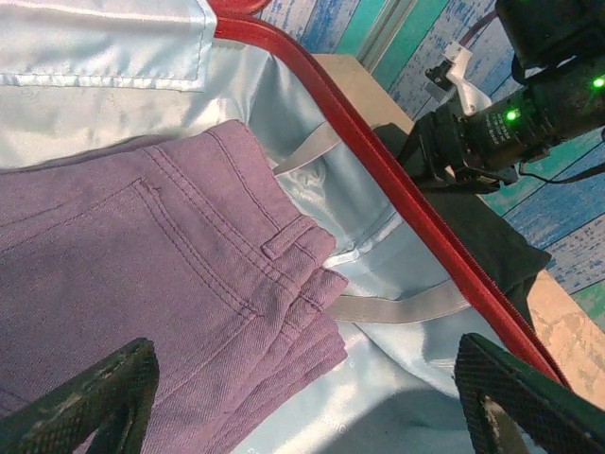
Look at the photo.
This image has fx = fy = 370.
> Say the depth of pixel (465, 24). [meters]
Around 0.596 m.
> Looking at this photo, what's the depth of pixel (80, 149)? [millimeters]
Its depth is about 312 mm.
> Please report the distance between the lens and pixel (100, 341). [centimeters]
That's 20.3 cm.
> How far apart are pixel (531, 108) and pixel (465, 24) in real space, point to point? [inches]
About 15.8 in, straight-line.
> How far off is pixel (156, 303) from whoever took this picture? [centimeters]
The depth is 22.6 cm.
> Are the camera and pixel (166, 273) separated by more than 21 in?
no
